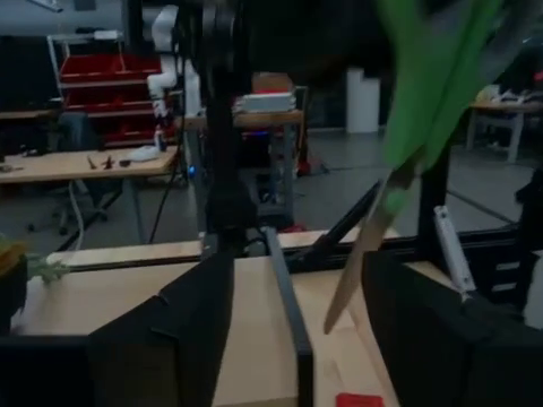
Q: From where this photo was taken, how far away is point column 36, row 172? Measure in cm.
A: Approximately 194.9 cm.
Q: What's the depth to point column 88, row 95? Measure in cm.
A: Approximately 370.1 cm.
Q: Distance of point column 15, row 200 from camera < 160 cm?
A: Nope.
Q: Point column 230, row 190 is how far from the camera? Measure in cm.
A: Approximately 59.4 cm.
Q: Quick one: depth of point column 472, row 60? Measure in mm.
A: Approximately 122 mm.
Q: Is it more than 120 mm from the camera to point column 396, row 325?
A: Nope.
